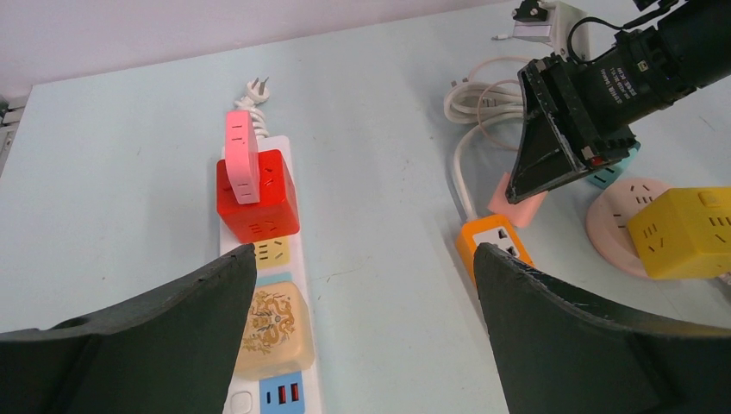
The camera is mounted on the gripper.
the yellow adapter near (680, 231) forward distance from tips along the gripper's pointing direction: 9 cm.
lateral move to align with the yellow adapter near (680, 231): Right: 25 cm.
